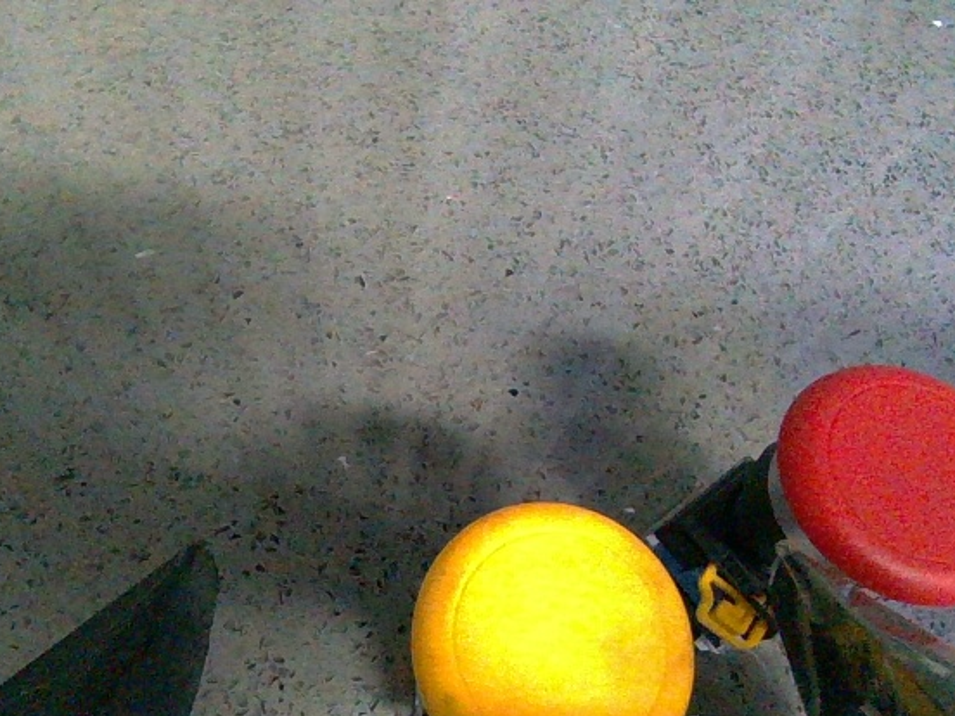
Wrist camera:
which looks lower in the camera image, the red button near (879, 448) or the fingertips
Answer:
the fingertips
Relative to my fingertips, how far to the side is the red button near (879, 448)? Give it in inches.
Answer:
right by 2.3
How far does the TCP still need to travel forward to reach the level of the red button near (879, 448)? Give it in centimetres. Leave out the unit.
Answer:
0.8
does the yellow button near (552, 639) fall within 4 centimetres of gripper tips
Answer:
yes
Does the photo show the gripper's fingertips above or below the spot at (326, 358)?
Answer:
below
